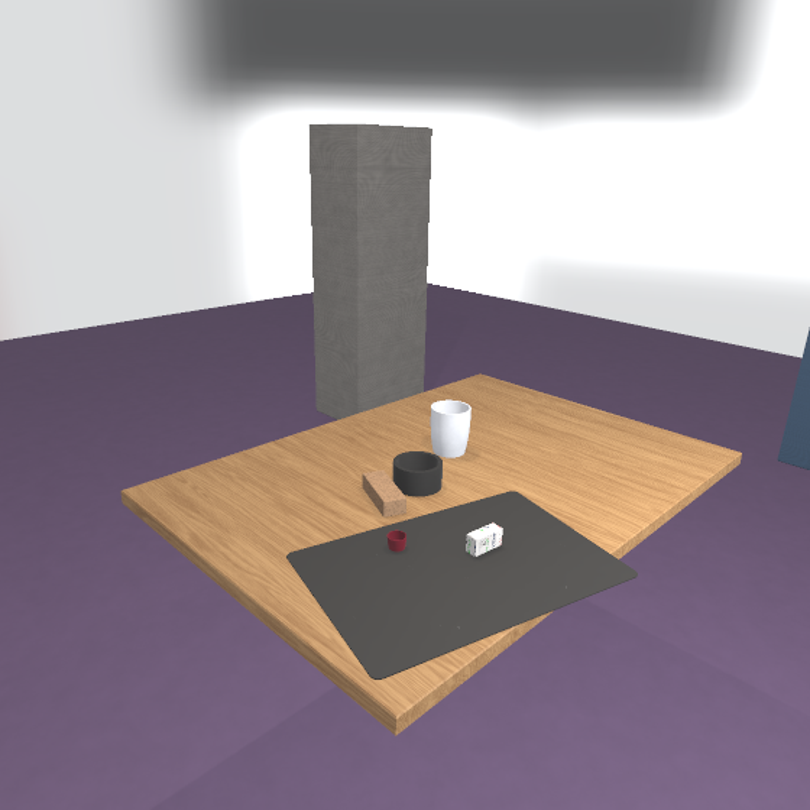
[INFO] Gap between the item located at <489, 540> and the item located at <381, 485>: 146 millimeters
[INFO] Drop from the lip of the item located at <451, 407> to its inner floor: 93 millimeters
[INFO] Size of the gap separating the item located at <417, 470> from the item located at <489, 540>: 172 millimeters
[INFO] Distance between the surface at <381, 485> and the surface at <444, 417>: 221 millimeters
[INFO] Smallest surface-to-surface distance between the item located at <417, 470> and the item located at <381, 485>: 13 millimeters
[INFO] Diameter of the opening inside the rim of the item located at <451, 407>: 73 millimeters
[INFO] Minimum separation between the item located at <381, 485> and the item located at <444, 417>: 163 millimeters
